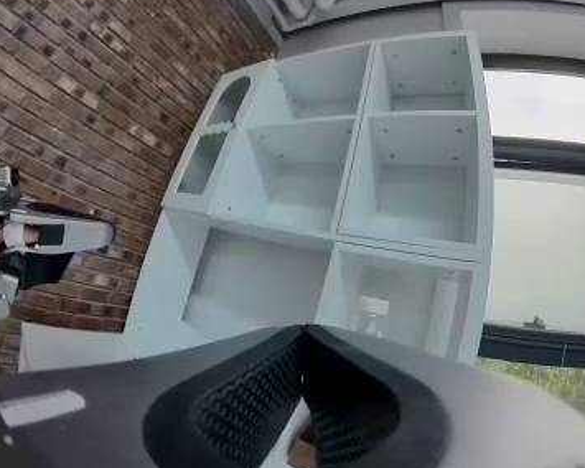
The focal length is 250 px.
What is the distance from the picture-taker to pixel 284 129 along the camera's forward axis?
0.711m

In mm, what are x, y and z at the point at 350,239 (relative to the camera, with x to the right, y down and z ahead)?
(116, 13, 494)

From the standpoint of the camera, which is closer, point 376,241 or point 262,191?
point 376,241

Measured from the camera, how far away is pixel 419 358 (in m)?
0.080

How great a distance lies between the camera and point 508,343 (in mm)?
697

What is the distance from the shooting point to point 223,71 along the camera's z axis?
1.083 metres

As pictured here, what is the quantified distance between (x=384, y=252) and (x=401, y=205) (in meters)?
0.298

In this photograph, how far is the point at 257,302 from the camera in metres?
0.894

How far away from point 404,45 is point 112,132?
1022mm

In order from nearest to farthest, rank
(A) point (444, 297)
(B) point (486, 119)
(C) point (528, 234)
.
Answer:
1. (B) point (486, 119)
2. (A) point (444, 297)
3. (C) point (528, 234)

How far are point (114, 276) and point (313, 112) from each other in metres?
1.025

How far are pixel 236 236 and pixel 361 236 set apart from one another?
647 mm

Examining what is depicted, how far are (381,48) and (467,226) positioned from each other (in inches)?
22.38

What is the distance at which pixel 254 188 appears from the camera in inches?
33.72

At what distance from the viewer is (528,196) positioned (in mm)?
842

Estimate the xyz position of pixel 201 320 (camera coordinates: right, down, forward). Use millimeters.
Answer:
(-375, 363, 998)

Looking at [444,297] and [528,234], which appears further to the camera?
[528,234]

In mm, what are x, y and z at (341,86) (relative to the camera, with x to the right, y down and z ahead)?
(182, -547, 818)

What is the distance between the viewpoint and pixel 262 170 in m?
0.875

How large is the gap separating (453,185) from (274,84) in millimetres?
718

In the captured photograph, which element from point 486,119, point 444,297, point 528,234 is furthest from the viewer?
point 528,234

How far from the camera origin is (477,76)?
1.396 feet

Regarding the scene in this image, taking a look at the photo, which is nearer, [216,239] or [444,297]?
[444,297]
